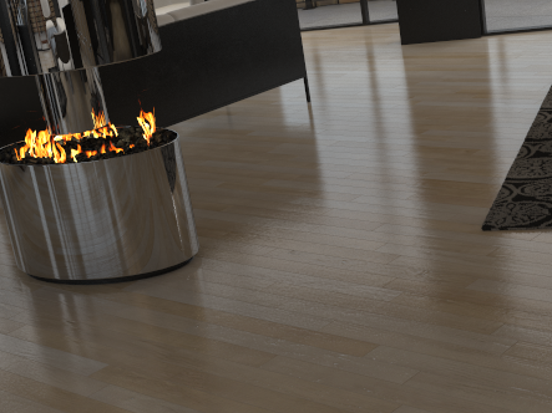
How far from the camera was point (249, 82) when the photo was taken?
6.97m

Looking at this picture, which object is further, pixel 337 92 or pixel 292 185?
pixel 337 92

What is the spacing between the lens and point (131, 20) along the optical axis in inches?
168

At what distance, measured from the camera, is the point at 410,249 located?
4378 millimetres

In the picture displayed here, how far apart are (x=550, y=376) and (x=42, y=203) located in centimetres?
224

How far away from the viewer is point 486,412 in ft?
9.95

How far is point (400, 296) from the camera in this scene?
3.93 meters

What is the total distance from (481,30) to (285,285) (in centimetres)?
515

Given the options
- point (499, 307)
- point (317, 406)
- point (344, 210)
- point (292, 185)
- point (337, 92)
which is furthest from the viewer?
point (337, 92)

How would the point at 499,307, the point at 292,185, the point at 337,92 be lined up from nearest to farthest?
1. the point at 499,307
2. the point at 292,185
3. the point at 337,92

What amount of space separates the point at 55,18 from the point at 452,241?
5.81 ft

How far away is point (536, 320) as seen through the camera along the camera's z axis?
356cm

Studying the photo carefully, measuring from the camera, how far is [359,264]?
4.31m

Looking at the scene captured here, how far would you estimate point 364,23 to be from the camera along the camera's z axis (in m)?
10.3

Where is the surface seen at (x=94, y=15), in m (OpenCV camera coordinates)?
(-0.69, -0.72, 4.20)

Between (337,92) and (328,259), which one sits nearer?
(328,259)

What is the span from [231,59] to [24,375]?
345cm

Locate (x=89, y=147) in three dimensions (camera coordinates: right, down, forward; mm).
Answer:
(-759, -239, 4496)

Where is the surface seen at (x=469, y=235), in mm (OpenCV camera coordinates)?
(780, 119, 4426)

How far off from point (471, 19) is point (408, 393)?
6007 millimetres

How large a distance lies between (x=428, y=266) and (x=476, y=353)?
0.81m

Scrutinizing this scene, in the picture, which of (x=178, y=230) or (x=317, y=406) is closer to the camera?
(x=317, y=406)

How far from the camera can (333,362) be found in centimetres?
349
